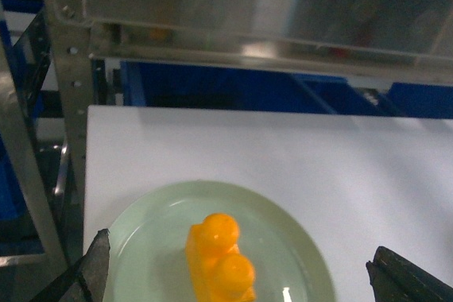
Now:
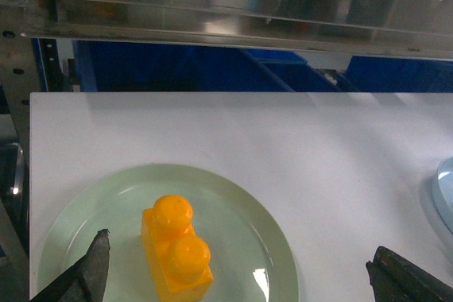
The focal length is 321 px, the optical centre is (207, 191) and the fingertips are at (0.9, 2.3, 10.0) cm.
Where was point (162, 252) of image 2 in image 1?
[207, 268]
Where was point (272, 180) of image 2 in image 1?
[313, 204]
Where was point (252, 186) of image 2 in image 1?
[293, 208]
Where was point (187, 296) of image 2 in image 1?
out of view
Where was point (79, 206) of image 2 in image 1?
[129, 216]
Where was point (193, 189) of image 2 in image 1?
[237, 208]
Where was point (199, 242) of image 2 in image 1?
[245, 262]
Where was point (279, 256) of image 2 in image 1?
[318, 281]
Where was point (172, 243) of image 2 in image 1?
[220, 260]
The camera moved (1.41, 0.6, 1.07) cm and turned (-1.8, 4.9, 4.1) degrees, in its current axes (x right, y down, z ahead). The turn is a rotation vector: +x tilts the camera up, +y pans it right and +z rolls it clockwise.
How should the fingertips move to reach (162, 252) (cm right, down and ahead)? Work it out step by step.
In image 1: (207, 268)
Lens distortion: small
Corrected for the turn = (207, 268) rotated by (1.8, -4.9, -4.1) degrees = (185, 258)
Parallax in x = 185 − 162 = 23 px
Pixels from centre = 185 − 207 = -22 px
Depth = (focal length × move right − pixels from centre × move ahead) / parallax = (321 × 1.41 − (-22) × 1.07) / 23 = (452.61 − (-23.54)) / 23 = 476.15 / 23 = 20.7 cm
Right of the camera = (x − centre x) × depth / focal length = (162 − 207) × 20.7 / 321 = -2.9 cm
Down from the camera = (y − centre y) × depth / focal length = (252 − 191) × 20.7 / 321 = 3.9 cm
Offset = (right, down, depth) − fingertips = (-2.9, 3.9, 20.7) − (0.9, 2.3, 10.0) = (-3.8, 1.6, 10.7) cm
Would the fingertips close on that exact spot? no
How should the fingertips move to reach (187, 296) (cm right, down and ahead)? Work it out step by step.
In image 1: out of view, so can't triangulate
Estimated depth ≈ 21.3 cm
Right of the camera = (x − centre x) × depth / focal length = (187 − 207) × 21.3 / 321 = -1.3 cm
Down from the camera = (y − centre y) × depth / focal length = (296 − 191) × 21.3 / 321 = 7.0 cm
Offset = (right, down, depth) − fingertips = (-1.3, 7.0, 21.3) − (0.9, 2.3, 10.0) = (-2.2, 4.7, 11.3) cm
Would the fingertips close on that exact spot? no
